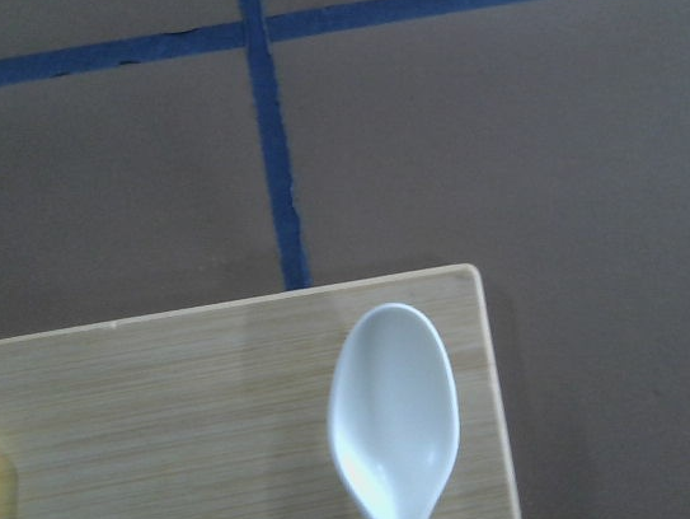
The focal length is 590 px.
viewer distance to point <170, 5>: 0.22 metres
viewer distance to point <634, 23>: 0.23 metres
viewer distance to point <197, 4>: 0.22 metres
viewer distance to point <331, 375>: 0.20 metres
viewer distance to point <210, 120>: 0.22 metres
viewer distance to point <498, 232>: 0.22 metres
